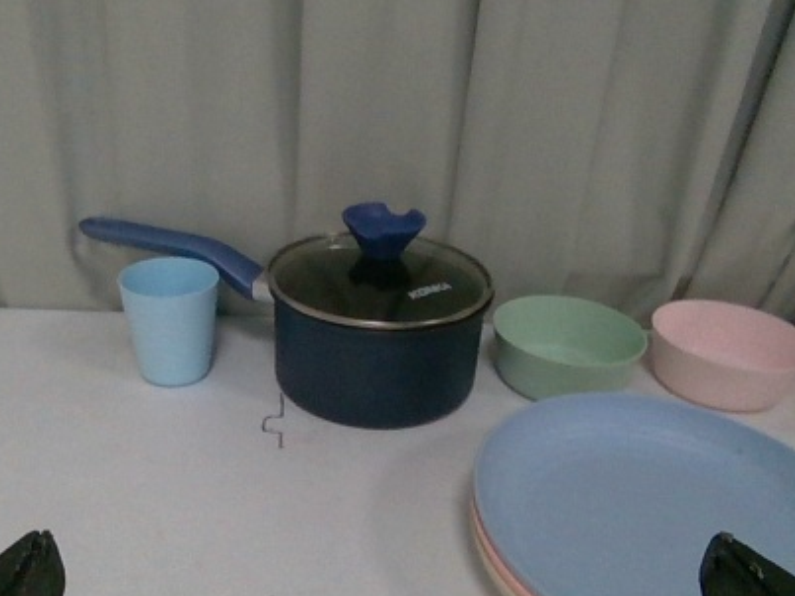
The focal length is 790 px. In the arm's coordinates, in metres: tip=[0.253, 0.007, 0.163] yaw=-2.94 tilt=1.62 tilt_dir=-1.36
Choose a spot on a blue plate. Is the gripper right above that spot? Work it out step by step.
Blue plate: at (602, 490)
Where the gripper would land: below the picture
Gap right in the picture ≈ 0.195 m
Gap up in the picture ≈ 0.329 m
Picture right, in the arm's axes = (cos(yaw), sin(yaw)) = (cos(-2.94), sin(-2.94)) = (-0.980, -0.200)
Picture up, in the arm's axes = (-sin(yaw), cos(yaw)) = (0.200, -0.980)
Move = gap right × picture right + gap up × picture up = 0.195 × (-0.980, -0.200) + 0.329 × (0.200, -0.980) = (-0.125, -0.361) m
New position = tip + move = (0.253, 0.007) + (-0.125, -0.361) = (0.128, -0.354) m
Distance to move = √((-0.125)² + (-0.361)²) = 0.382 m
Lined up (within 0.02 m)? 0.382 ≥ 0.02, so no
